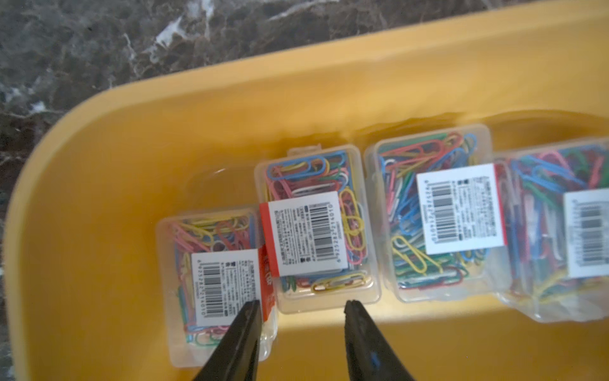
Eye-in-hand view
Operator: Say which is more distant from the camera: the spot at pixel (x=72, y=179) or the spot at pixel (x=258, y=274). Answer in a sentence.
Robot: The spot at pixel (x=258, y=274) is the farther one.
Operator: Camera-to-yellow plastic storage box at pixel (x=99, y=165) range? Tell me briefly.
Robot: 76 mm, roughly.
Operator: distance camera the spot at pixel (x=62, y=240)
Answer in a sentence.
Robot: I'd say 72 mm.
Operator: If I'm looking through this camera, how far away is the spot at pixel (x=375, y=350)? Answer in a sentence.
Robot: It's roughly 66 mm from the lens.
Operator: Based on this photo, what's the distance between the spot at pixel (x=72, y=179) and the yellow plastic storage box at pixel (x=99, y=165)? Tell me briefly.
Robot: About 8 mm, straight-line.
